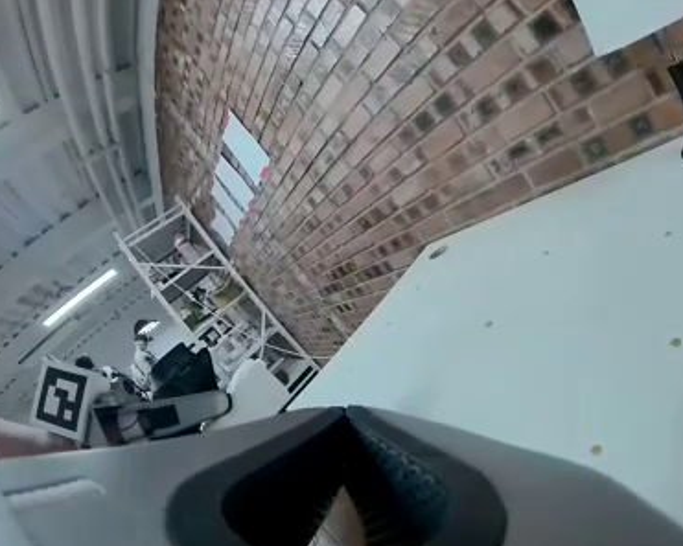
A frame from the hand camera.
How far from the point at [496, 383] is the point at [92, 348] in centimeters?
516.0 cm.
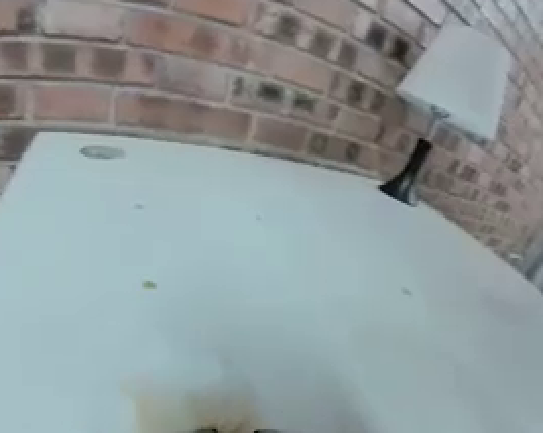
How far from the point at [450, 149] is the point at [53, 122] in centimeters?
97.7 cm.
